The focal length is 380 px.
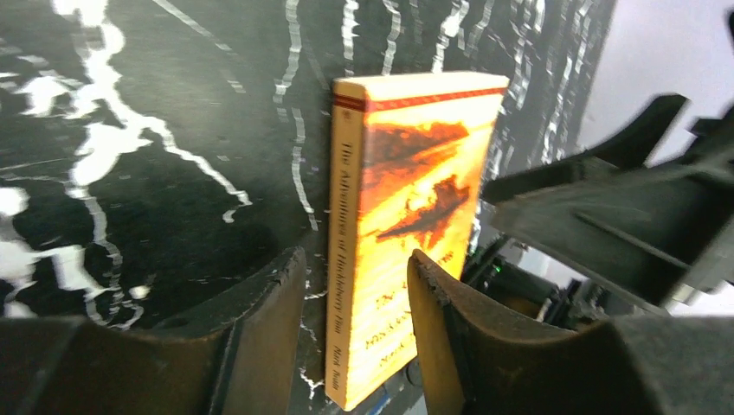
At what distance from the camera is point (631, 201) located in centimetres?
16.6

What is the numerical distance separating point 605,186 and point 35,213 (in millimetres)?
206

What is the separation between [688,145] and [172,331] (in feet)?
0.69

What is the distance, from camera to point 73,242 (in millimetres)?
96

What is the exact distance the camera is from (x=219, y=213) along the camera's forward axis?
0.12m

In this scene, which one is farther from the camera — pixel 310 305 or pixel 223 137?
pixel 310 305

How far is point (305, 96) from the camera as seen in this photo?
0.442ft

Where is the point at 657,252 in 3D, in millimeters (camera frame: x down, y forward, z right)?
(18, 162, 130)

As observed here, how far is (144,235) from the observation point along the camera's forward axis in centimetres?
10.9

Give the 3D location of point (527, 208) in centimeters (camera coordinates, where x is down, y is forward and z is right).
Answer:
(-0.1, 18.2, 8.2)

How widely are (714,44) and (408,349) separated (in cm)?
45.2

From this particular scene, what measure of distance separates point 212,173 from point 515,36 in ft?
0.72

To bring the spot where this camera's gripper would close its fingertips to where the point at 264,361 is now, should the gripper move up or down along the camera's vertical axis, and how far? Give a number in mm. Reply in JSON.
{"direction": "down", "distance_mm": 18}

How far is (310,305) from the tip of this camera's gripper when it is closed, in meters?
0.05

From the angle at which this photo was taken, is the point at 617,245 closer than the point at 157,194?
No

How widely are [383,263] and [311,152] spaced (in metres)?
0.07

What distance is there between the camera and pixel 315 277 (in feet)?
0.58

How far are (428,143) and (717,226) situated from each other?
122mm

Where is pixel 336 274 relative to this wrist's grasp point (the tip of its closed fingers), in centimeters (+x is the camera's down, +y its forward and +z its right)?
(1.2, 2.6, -0.9)

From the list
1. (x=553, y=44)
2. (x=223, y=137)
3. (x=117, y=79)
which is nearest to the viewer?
(x=117, y=79)

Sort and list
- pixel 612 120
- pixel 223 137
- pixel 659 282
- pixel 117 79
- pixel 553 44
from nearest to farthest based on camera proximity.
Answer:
pixel 117 79 → pixel 223 137 → pixel 659 282 → pixel 553 44 → pixel 612 120

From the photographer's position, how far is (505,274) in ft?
1.15

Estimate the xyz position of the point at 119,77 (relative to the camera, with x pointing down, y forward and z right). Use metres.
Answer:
(-0.033, 0.091, -0.059)

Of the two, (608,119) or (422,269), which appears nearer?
(422,269)

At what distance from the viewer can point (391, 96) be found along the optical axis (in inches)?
5.52

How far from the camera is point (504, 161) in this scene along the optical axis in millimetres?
307

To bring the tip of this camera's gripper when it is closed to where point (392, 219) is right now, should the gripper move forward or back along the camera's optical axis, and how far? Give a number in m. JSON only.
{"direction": "forward", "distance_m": 0.021}
